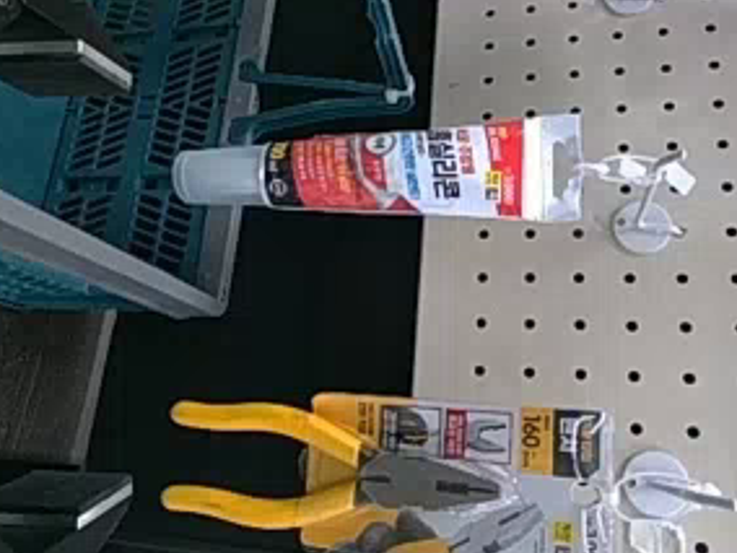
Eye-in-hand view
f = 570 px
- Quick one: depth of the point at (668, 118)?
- 356 mm.
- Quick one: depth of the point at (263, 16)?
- 409 mm.
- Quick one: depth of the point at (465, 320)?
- 352 mm.
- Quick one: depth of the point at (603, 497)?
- 234 mm.
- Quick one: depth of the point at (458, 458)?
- 252 mm.
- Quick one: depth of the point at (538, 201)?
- 268 mm.
